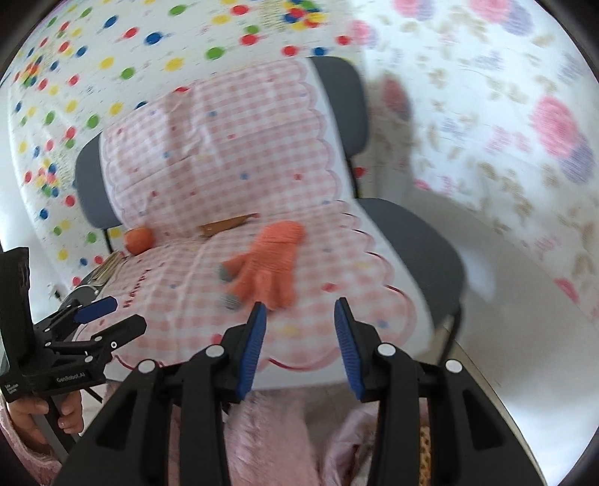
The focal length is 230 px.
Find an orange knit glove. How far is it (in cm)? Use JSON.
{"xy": [262, 270], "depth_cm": 30.5}
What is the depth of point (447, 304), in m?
0.231
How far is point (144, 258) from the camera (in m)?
0.453
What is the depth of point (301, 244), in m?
0.380
